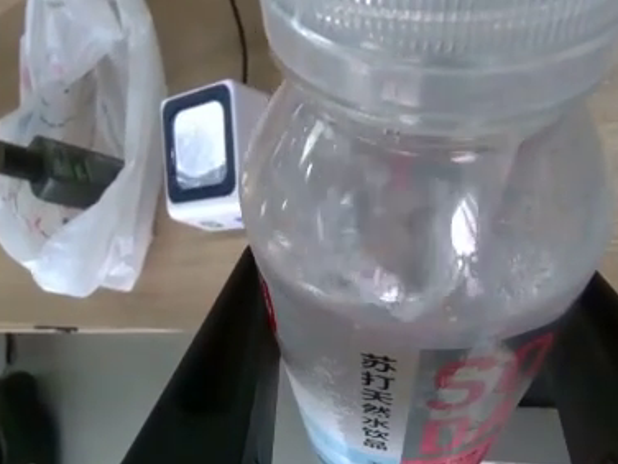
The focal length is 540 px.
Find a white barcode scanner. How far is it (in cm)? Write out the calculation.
Position in the image: (212, 114)
Edges: (190, 223), (218, 83)
Apparent size = √((218 - 190)² + (223 - 83)²) = 143 px
True size ≈ 11.6 cm
Distance from the camera = focal length · true size / apparent size = 540 · 11.6 / 143 = 43.8 cm
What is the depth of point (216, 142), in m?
0.429
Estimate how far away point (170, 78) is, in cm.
57.0
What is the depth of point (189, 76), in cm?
55.1
